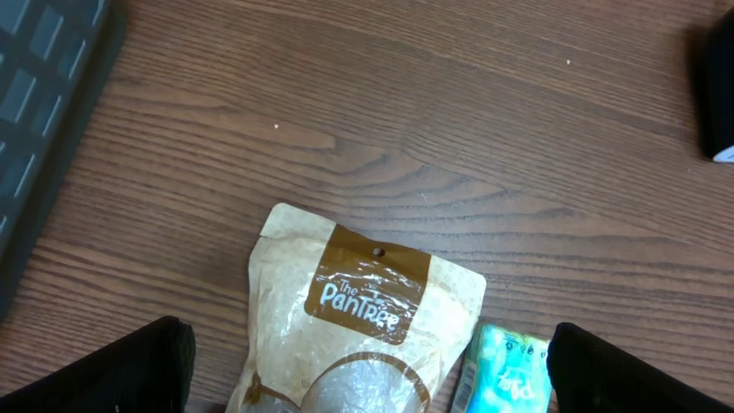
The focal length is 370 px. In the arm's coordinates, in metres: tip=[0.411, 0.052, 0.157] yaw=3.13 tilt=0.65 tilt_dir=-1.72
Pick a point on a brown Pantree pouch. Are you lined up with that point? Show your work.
Brown Pantree pouch: at (365, 305)
Going straight down, the gripper lands at: (343, 302)
Error right in the image ≈ 0.014 m
Error up in the image ≈ -0.002 m
Image right, in the arm's axes = (cos(yaw), sin(yaw)) = (cos(3.13), sin(3.13)) = (-1.000, 0.012)
Image up, in the arm's axes = (-sin(yaw), cos(yaw)) = (-0.012, -1.000)
Move = error right · image right + error up · image up = 0.014 · (-1.000, 0.012) + (-0.002) · (-0.012, -1.000) = (-0.014, 0.002) m
Goal = tip + move = (0.411, 0.052) + (-0.014, 0.002) = (0.397, 0.054) m
Length of the move = √((-0.014)² + 0.002²) = 0.014 m
Lined up (within 0.02 m)? 0.014 < 0.02, so yes
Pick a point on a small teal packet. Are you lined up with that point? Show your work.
Small teal packet: at (506, 386)
Going straight down, the gripper lands at: (343, 302)
Error right in the image ≈ 0.102 m
Error up in the image ≈ -0.050 m
Image right, in the arm's axes = (cos(yaw), sin(yaw)) = (cos(3.13), sin(3.13)) = (-1.000, 0.012)
Image up, in the arm's axes = (-sin(yaw), cos(yaw)) = (-0.012, -1.000)
Move = error right · image right + error up · image up = 0.102 · (-1.000, 0.012) + (-0.050) · (-0.012, -1.000) = (-0.101, 0.051) m
Goal = tip + move = (0.411, 0.052) + (-0.101, 0.051) = (0.310, 0.103) m
Length of the move = √((-0.101)² + 0.051²) = 0.113 m
Lined up (within 0.02 m)? 0.113 ≥ 0.02, so no
